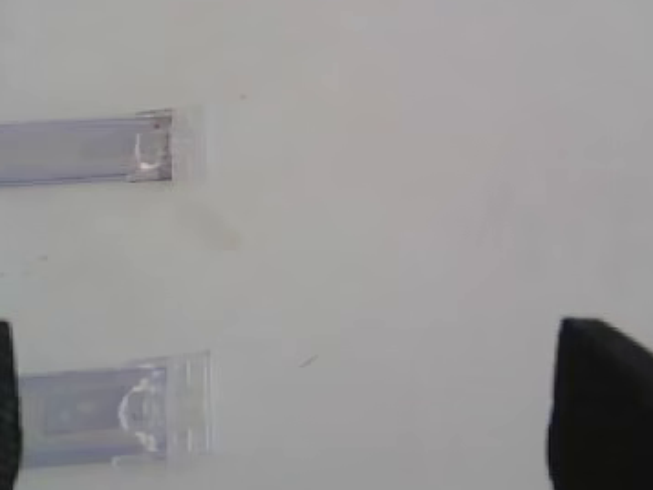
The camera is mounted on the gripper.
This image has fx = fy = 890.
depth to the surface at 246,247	37.4 centimeters.
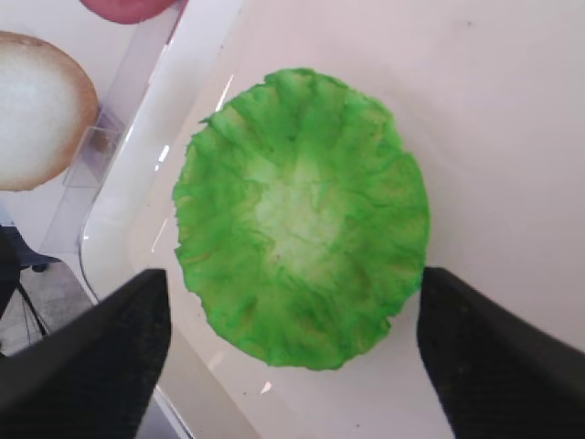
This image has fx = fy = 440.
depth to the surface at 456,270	16.5 centimeters.
